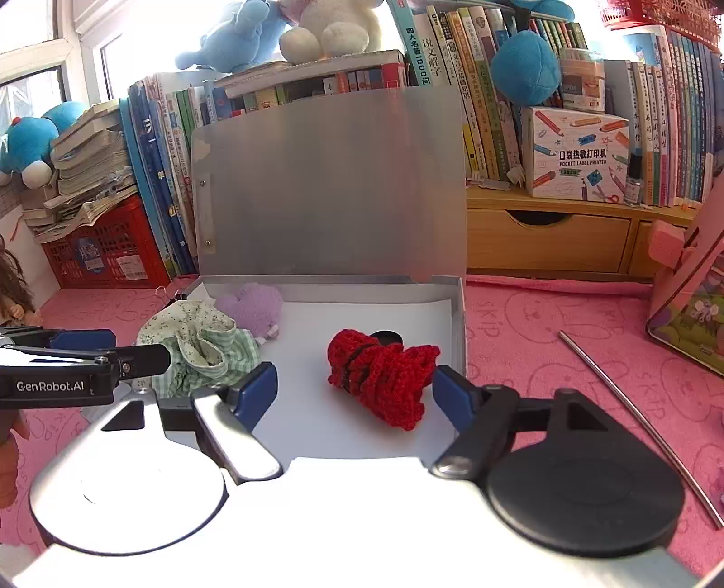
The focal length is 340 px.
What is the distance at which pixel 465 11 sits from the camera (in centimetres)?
26.6

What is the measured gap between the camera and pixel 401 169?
31.1 centimetres

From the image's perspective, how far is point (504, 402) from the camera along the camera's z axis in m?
0.083

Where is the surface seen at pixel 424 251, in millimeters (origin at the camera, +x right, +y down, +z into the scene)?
(64, -36, 323)

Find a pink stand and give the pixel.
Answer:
(692,288)

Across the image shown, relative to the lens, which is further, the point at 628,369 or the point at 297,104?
the point at 297,104

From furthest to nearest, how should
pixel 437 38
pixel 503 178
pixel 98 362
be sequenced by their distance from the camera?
pixel 503 178
pixel 437 38
pixel 98 362

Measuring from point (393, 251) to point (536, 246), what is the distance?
16.0 cm

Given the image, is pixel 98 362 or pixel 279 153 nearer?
pixel 98 362

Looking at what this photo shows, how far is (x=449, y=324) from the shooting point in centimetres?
29.8

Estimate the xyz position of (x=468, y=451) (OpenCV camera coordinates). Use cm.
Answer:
(2.2, 3.4, 6.1)

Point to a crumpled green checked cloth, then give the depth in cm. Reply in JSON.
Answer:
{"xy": [199, 348], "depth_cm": 24.9}

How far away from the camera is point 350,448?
0.210 metres

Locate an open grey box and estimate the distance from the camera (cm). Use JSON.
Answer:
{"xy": [461, 317], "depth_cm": 26.6}

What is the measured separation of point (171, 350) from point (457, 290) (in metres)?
0.255

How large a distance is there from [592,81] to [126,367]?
459 mm

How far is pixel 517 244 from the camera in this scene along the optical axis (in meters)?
0.334

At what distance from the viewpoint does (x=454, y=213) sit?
0.305 m

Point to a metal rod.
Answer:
[638, 414]

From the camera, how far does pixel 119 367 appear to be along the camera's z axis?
0.148 m

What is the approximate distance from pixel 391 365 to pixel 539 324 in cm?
17.2
